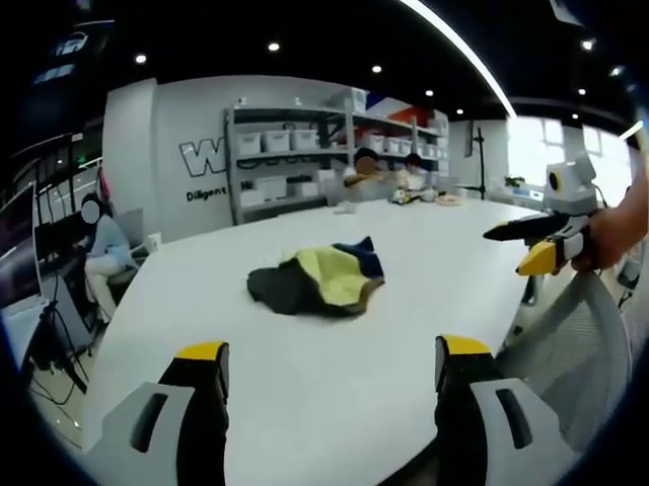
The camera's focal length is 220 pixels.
### How far away does the table located at <304, 395> sit from the point where this was shot? Report lengths in centimetres.
approximately 21.0 cm

### which is nearer, pixel <165, 274> or pixel <271, 215>
pixel <165, 274>

### Along the viewing direction, how far away is pixel <329, 237>? Report lengths in centimetres.
approximately 79.7 cm

### What depth does the camera see pixel <346, 259> at? Report lengths in centimetres.
approximately 49.5 cm

### I need to know: is pixel <356, 114> over 100 cm from the camera? Answer yes or no.
yes

### Which is closer: pixel <323, 119>, pixel <377, 200>?
pixel <377, 200>

### What's the distance between the table located at <304, 395> and pixel <271, 215>? Report lengths in centimetres.
approximately 269.6 cm

